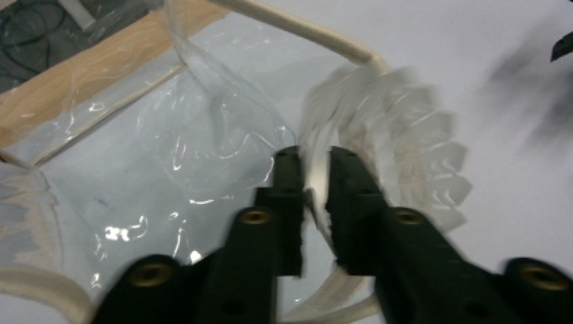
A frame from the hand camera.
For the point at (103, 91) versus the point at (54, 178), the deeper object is the point at (103, 91).
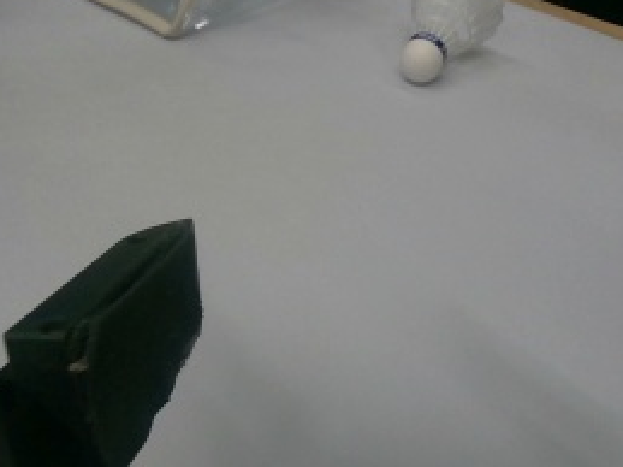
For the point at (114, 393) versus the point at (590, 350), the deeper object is the point at (590, 350).
